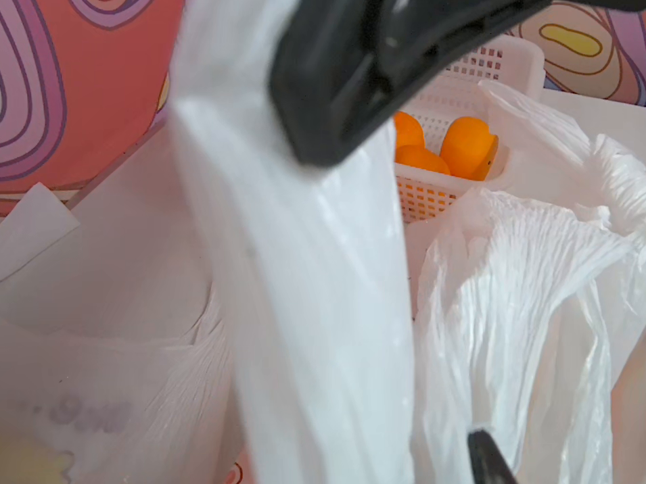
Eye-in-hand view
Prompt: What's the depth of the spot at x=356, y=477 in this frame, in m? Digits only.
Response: 0.066

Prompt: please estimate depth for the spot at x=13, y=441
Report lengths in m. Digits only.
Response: 0.409

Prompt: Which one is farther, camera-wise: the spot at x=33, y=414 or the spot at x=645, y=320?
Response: spot at x=33, y=414

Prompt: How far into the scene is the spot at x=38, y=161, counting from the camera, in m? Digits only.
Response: 0.573

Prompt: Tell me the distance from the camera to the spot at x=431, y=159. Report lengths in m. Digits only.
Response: 0.446

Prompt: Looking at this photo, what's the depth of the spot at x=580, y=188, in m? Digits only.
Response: 0.231

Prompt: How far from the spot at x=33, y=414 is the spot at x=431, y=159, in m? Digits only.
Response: 0.392

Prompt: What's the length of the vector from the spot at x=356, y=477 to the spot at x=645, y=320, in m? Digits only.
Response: 0.184

